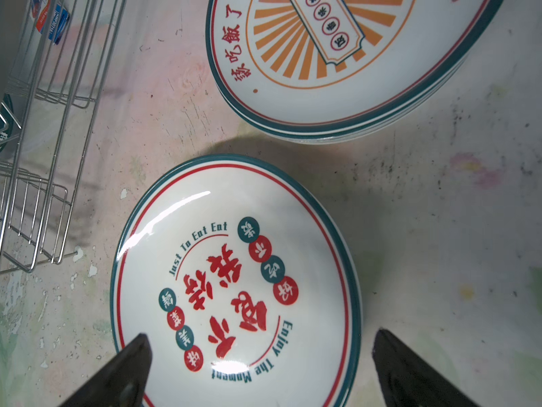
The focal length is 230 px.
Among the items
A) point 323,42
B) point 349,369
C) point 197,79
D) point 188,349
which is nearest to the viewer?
point 349,369

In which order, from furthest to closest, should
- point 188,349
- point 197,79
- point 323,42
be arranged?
point 197,79 > point 188,349 > point 323,42

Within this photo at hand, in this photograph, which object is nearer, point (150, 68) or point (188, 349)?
point (188, 349)

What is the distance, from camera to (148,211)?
188 millimetres

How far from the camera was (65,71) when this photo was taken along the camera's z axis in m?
0.32

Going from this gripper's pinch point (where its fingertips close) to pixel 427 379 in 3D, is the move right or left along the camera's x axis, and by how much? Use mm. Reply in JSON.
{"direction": "right", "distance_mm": 50}

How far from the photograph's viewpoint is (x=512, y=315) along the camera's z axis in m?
0.13

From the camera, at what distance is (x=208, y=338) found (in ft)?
0.58

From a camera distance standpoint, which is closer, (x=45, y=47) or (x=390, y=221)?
(x=390, y=221)

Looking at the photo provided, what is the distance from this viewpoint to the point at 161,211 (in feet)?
0.62

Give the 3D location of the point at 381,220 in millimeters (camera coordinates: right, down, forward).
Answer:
(75, 12, 161)

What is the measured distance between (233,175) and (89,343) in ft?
0.85

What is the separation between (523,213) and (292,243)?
5.20 inches

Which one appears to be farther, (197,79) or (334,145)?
(197,79)

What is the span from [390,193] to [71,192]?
36.3 cm

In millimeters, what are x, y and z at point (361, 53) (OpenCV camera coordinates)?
(56, -87, 150)

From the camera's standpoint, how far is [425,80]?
0.13 metres

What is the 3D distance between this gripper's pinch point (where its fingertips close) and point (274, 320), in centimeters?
7.3

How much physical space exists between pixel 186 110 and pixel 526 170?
0.855 feet

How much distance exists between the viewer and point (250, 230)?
0.17 m

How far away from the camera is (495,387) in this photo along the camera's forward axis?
0.13 meters

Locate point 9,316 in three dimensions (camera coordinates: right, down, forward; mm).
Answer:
(-381, 154, 308)

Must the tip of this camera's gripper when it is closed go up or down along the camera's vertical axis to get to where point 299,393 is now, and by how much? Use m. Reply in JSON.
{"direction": "down", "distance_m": 0.060}

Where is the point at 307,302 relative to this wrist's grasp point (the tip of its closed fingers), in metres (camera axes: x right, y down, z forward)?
(0.029, 0.007, 0.058)

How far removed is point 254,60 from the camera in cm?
17.4

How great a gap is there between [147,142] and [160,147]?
0.02 metres

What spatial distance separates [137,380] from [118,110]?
0.933ft
